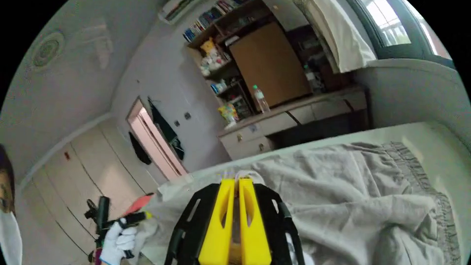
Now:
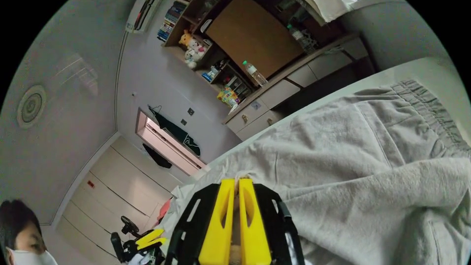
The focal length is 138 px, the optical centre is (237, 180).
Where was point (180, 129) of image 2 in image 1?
[171, 129]
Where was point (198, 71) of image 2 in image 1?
[208, 80]
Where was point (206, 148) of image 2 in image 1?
[191, 155]
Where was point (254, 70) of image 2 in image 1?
[261, 96]
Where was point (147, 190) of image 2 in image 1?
[120, 180]
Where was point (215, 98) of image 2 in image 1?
[215, 110]
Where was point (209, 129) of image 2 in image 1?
[199, 137]
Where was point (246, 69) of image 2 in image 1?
[254, 93]
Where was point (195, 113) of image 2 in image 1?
[191, 118]
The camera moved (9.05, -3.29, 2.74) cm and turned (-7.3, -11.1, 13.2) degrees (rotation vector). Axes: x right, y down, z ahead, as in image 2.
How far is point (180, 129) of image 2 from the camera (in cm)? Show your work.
Same point in image 1: (171, 129)
Lens distortion: too large to triangulate
Estimated depth ≈ 259.5 cm
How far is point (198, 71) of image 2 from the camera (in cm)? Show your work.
Same point in image 1: (208, 80)
Lens distortion: too large to triangulate
Estimated depth ≈ 139.2 cm
